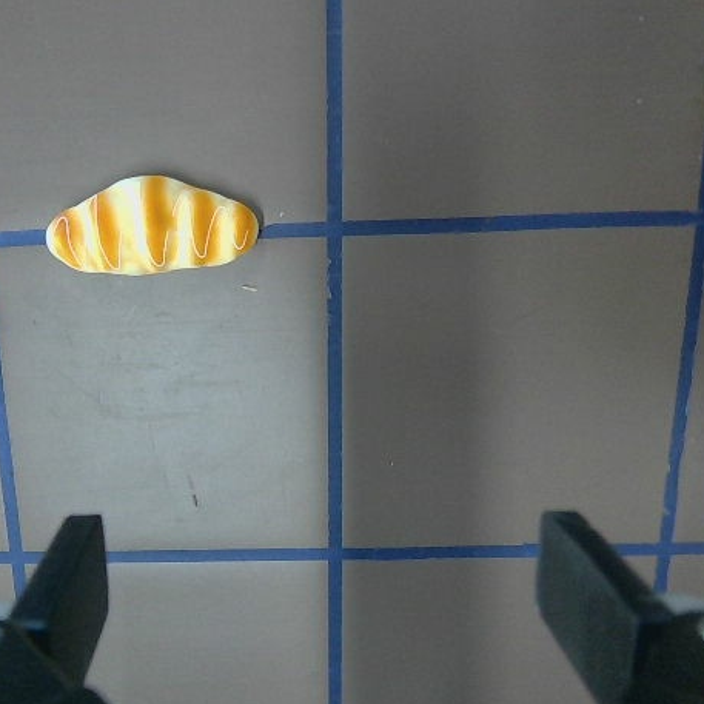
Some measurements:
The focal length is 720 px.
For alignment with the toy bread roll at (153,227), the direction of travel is left.
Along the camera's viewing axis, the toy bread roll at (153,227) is 451 millimetres out.
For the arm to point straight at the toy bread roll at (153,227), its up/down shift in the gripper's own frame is 55 millimetres up.
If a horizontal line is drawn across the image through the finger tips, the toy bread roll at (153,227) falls above it.
